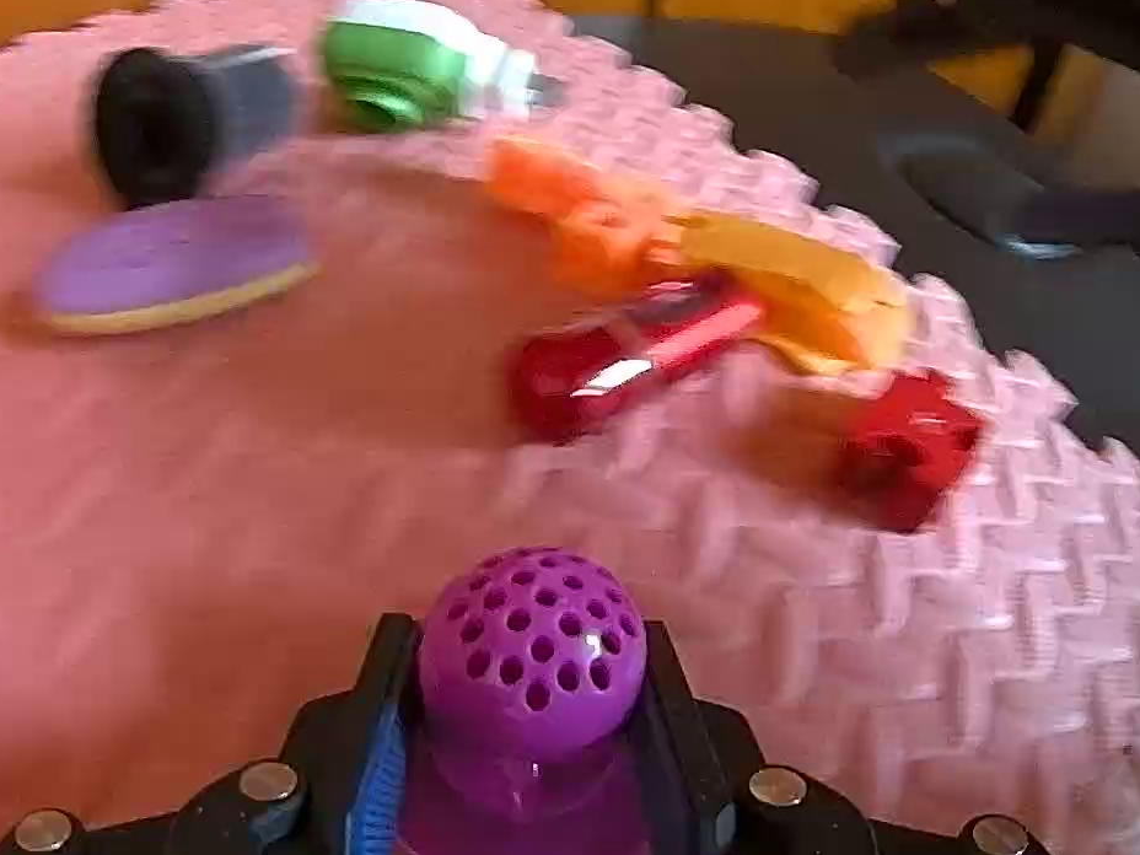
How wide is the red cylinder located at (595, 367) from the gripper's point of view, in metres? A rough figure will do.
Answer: 0.02 metres
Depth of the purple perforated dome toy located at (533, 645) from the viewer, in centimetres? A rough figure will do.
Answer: 9 centimetres
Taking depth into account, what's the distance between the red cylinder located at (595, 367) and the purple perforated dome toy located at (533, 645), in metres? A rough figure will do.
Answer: 0.08 metres
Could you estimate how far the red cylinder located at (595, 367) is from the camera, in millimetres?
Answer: 155 millimetres
